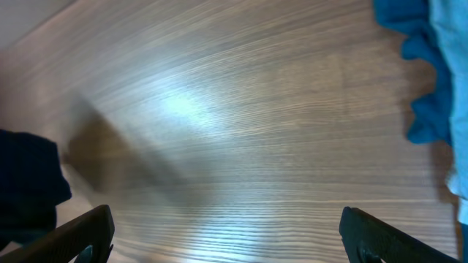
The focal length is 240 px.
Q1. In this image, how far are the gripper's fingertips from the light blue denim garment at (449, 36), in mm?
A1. It's 305 millimeters.

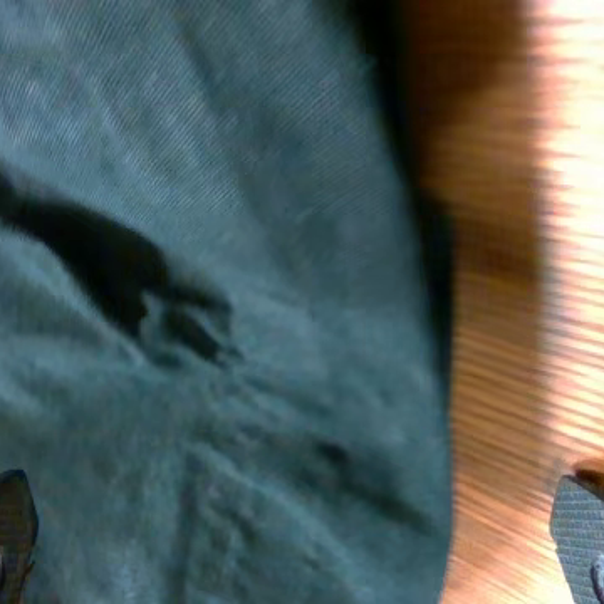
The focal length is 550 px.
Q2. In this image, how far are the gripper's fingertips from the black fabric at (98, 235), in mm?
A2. It's 76 millimeters.

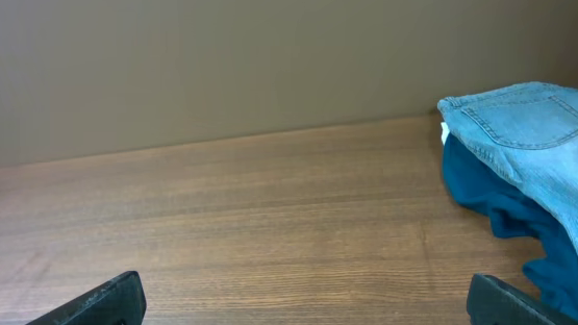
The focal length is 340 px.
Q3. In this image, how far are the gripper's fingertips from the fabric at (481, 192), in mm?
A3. It's 339 millimeters.

